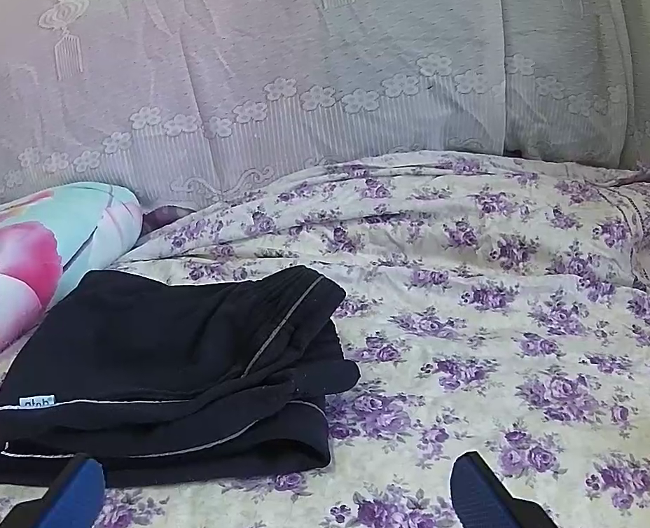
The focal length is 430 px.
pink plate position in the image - no pink plate in this image
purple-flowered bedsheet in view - Y
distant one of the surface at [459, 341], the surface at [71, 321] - the surface at [459, 341]
